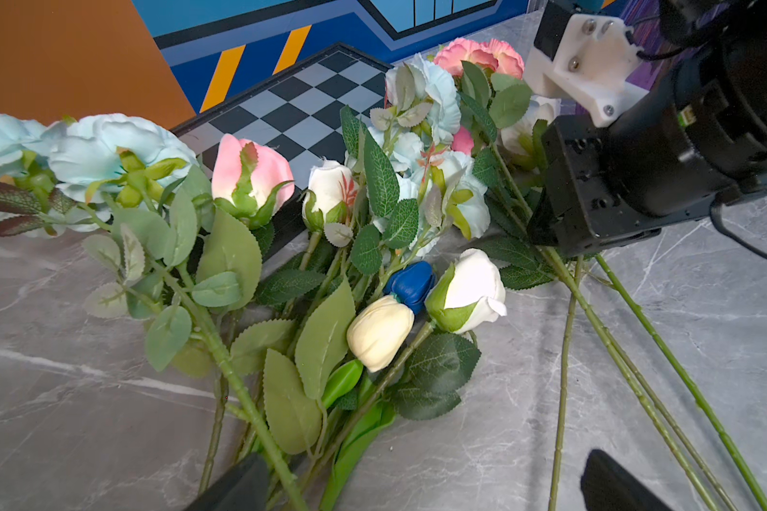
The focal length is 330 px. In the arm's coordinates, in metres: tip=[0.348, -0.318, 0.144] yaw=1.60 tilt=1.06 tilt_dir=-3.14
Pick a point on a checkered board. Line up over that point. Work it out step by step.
Checkered board: pixel (287, 113)
Where the gripper would land: (419, 494)
Offset right in the image: about -0.137 m
Offset up in the image: about 0.309 m
Image right, in the arm's axes = (cos(yaw), sin(yaw)) = (cos(1.60), sin(1.60)) = (-0.029, 1.000)
Image up, in the arm's axes = (-sin(yaw), cos(yaw)) = (-1.000, -0.029)
Move = offset right * image right + offset up * image up = -0.137 * (-0.029, 1.000) + 0.309 * (-1.000, -0.029) = (-0.305, -0.146) m
Target = tip + move = (0.348, -0.318) + (-0.305, -0.146) = (0.043, -0.464) m
Distance to move = sqrt((-0.305)^2 + (-0.146)^2) = 0.338 m
Lined up before the move (within 0.02 m)? 0.338 >= 0.02, so no
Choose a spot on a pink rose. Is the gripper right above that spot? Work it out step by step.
Pink rose: pixel (500, 49)
Where the gripper would land: (419, 494)
Offset right in the image: about 0.067 m
Offset up in the image: about 0.308 m
Image right, in the arm's axes = (cos(yaw), sin(yaw)) = (cos(1.60), sin(1.60)) = (-0.029, 1.000)
Image up, in the arm's axes = (-sin(yaw), cos(yaw)) = (-1.000, -0.029)
Move = offset right * image right + offset up * image up = 0.067 * (-0.029, 1.000) + 0.308 * (-1.000, -0.029) = (-0.310, 0.058) m
Target = tip + move = (0.348, -0.318) + (-0.310, 0.058) = (0.038, -0.260) m
Distance to move = sqrt((-0.310)^2 + 0.058^2) = 0.315 m
Lined up (within 0.02 m)? 0.315 >= 0.02, so no
